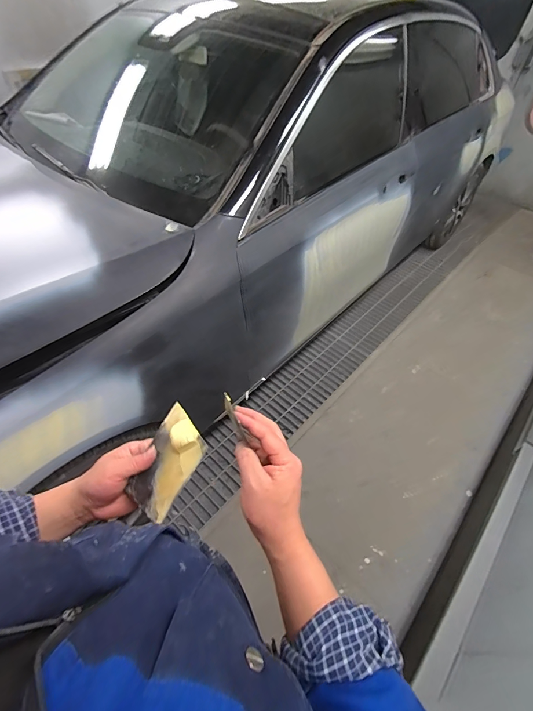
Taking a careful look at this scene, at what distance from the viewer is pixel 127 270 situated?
846mm

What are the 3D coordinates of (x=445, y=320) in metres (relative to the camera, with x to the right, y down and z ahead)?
(1.098, -0.211, 2.048)

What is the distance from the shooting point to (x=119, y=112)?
1684mm

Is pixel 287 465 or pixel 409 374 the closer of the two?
pixel 287 465

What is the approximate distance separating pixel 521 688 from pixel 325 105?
1.538m

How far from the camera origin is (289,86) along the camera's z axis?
3.434 feet

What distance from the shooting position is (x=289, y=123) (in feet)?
3.436

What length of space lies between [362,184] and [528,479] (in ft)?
3.764

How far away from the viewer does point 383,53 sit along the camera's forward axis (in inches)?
75.22

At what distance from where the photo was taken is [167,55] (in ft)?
5.238

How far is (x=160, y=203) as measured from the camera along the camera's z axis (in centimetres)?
103.2

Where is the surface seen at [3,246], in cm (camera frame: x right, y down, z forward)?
(-62.8, -26.0, 79.9)

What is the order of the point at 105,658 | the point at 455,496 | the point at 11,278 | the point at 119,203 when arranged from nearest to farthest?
the point at 105,658 → the point at 11,278 → the point at 119,203 → the point at 455,496

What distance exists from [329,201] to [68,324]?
3.057 feet

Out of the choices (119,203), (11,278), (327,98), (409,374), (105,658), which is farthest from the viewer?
(409,374)

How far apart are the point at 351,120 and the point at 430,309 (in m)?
1.282

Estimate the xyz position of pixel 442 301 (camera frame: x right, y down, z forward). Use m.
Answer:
(1.143, -0.352, 2.174)

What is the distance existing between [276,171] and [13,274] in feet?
2.546

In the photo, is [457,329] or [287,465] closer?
[287,465]

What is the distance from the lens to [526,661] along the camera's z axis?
58.2 centimetres

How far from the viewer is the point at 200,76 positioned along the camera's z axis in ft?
5.481

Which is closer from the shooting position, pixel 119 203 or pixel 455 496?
pixel 119 203

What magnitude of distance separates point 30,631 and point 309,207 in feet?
3.898
